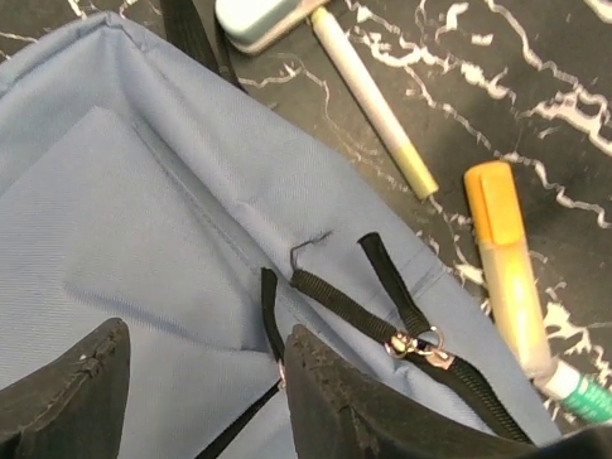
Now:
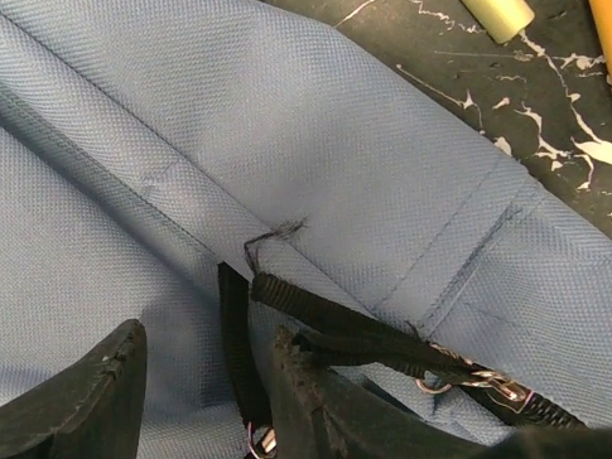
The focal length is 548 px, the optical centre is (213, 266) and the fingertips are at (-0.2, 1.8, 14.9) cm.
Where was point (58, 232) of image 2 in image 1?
[172, 221]
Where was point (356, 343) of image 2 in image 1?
[355, 314]
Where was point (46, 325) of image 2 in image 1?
[147, 279]
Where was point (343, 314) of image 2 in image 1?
[347, 298]
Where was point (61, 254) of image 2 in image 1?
[170, 235]
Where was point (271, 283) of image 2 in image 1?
[305, 275]
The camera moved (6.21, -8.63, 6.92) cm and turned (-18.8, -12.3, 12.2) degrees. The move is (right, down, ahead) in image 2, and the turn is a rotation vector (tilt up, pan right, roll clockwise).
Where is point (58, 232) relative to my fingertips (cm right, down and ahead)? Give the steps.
Same point in image 1: (172, 221)
Lens distortion: small
Without the rotation = (172, 221) rotated by (18.8, 12.3, -12.2) degrees = (262, 26)
Parallax in y = 26 - 232 = -206 px
Pixels from centre = 26 - 266 = -240 px
Depth = (focal length × move down - pixels from centre × move ahead) / parallax = (548 × (-8.63) - (-240) × 6.92) / (-206) = (-4729.24 - (-1660.8)) / (-206) = -3068.44 / (-206) = 14.9 cm
Right of the camera = (x - centre x) × depth / focal length = (58 - 213) × 14.9 / 548 = -4.2 cm
Down from the camera = (y - centre y) × depth / focal length = (232 - 266) × 14.9 / 548 = -0.9 cm
Offset = (right, down, depth) - fingertips = (-4.2, -0.9, 14.9) - (-0.2, 1.8, 14.9) = (-4.0, -2.7, 0.0) cm
Between the fingers? no
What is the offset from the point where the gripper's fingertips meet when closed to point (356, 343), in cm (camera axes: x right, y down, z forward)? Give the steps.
Same point in image 1: (355, 314)
Lens distortion: small
Without the rotation = (355, 314) rotated by (18.8, 12.3, -12.2) degrees = (486, 79)
Parallax in y = 79 - 343 = -264 px
Pixels from centre = 79 - 266 = -187 px
Depth = (focal length × move down - pixels from centre × move ahead) / parallax = (548 × (-8.63) - (-187) × 6.92) / (-264) = (-4729.24 - (-1294.04)) / (-264) = -3435.2 / (-264) = 13.0 cm
Right of the camera = (x - centre x) × depth / focal length = (356 - 213) × 13.0 / 548 = 3.4 cm
Down from the camera = (y - centre y) × depth / focal length = (343 - 266) × 13.0 / 548 = 1.8 cm
Offset = (right, down, depth) - fingertips = (3.4, 1.8, 13.0) - (-0.2, 1.8, 14.9) = (3.6, 0.0, -1.9) cm
Between the fingers? maybe
